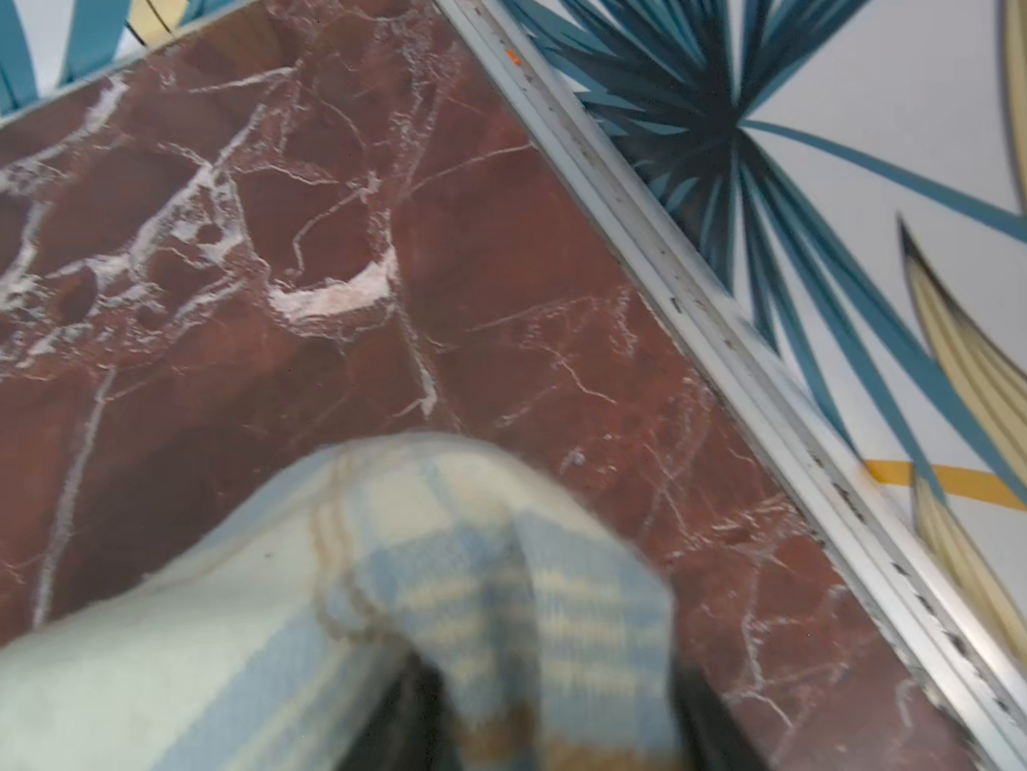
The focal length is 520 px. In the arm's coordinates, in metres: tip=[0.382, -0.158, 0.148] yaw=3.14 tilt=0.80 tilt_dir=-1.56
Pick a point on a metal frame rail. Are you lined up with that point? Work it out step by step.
Metal frame rail: at (742, 351)
Spot straight below the gripper: (554, 628)
Offset right in the image ≈ 0.110 m
Offset up in the image ≈ 0.137 m
Image right, in the arm's axes = (cos(yaw), sin(yaw)) = (cos(3.14), sin(3.14)) = (-1.000, 0.002)
Image up, in the arm's axes = (-sin(yaw), cos(yaw)) = (-0.002, -1.000)
Move = offset right · image right + offset up · image up = 0.110 · (-1.000, 0.002) + 0.137 · (-0.002, -1.000) = (-0.110, -0.137) m
Goal = tip + move = (0.382, -0.158) + (-0.110, -0.137) = (0.272, -0.295) m
Length of the move = √((-0.110)² + (-0.137)²) = 0.176 m
Lined up (within 0.02 m)? 0.176 ≥ 0.02, so no
